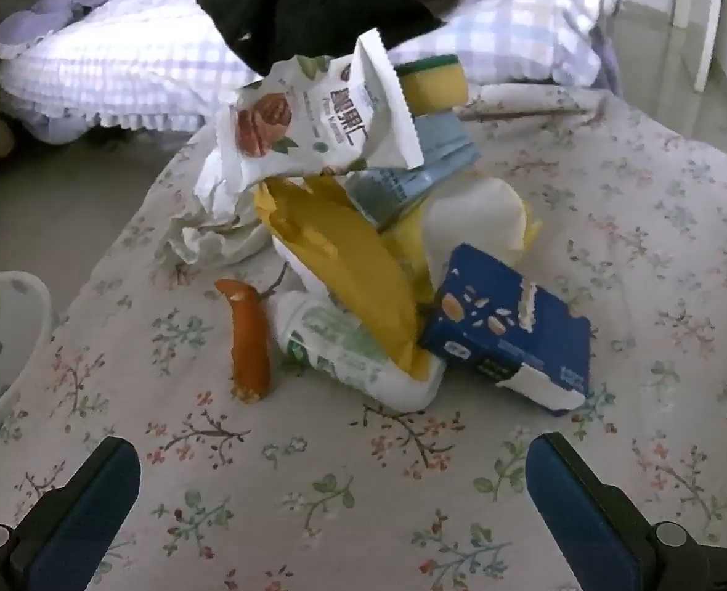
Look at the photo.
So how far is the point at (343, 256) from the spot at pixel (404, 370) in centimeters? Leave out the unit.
6.1

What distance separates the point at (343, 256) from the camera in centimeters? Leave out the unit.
20.8

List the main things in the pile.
snack bag, sponge, banana peel, white bottle, blue box, orange stick-shaped item, crumpled tissue, light blue packet

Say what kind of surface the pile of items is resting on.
A floral-patterned cloth

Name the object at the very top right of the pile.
It is a yellow sponge with a green scouring side.

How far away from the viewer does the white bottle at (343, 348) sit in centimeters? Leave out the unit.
23.9

